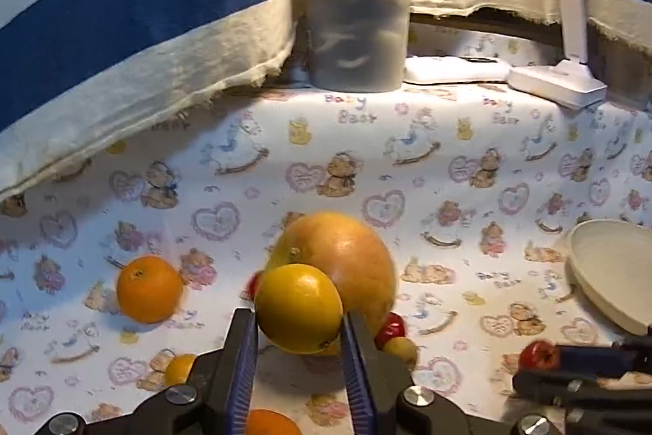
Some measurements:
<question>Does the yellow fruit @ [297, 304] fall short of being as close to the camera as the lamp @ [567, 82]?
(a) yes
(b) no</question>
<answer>(b) no</answer>
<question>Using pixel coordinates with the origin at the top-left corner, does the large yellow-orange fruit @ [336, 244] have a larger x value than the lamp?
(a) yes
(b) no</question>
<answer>(b) no</answer>
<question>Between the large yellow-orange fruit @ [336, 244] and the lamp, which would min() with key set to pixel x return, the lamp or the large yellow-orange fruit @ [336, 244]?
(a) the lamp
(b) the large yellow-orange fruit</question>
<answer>(b) the large yellow-orange fruit</answer>
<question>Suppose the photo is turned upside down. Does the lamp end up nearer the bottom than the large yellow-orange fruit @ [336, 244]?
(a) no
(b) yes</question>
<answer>(b) yes</answer>
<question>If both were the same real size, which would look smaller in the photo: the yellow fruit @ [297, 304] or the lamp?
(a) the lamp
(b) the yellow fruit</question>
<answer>(a) the lamp</answer>
